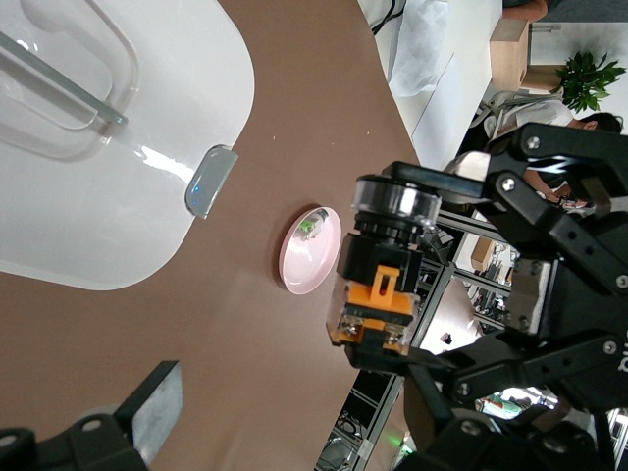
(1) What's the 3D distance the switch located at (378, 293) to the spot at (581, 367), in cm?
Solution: Somewhere around 10.0 centimetres.
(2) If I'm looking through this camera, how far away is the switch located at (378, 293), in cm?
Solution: Close to 15.4 centimetres.
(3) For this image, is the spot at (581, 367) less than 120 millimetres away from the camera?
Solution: no
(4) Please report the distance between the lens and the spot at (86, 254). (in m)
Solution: It's roughly 0.261 metres from the lens.
